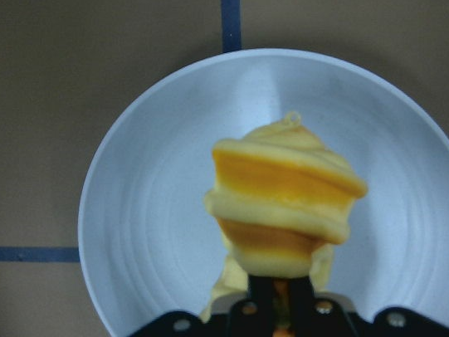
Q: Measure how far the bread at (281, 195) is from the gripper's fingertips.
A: Right now, the bread at (281, 195) is 46 mm from the gripper tips.
